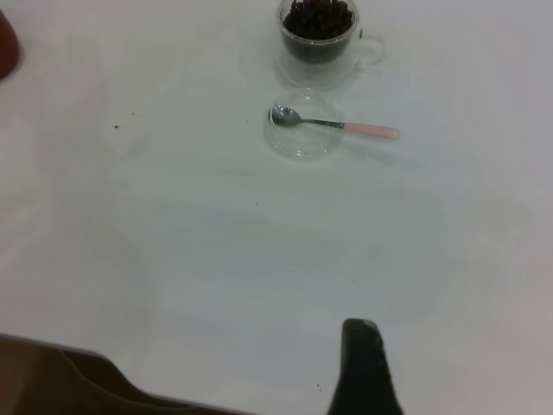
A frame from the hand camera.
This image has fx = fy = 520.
At what distance from the camera does point column 255, row 135 appear in millimeters?
Approximately 596 millimeters.
At what distance from the camera does point column 421, row 107 appear in millimeters?
Approximately 604 millimeters.
At what distance from the camera does point column 108, row 70 appear in millimeters?
Approximately 655 millimeters.
